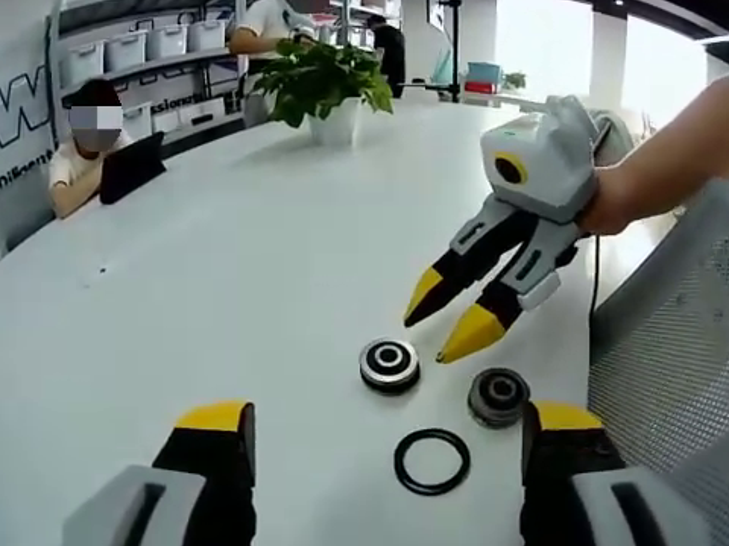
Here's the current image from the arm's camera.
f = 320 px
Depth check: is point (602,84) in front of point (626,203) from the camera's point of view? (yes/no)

No

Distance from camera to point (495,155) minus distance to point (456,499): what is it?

4.6 centimeters

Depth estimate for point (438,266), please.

24.8 centimeters

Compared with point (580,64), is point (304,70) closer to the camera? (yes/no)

Yes

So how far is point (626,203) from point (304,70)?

70.1 centimeters

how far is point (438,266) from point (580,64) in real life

561.6 centimeters

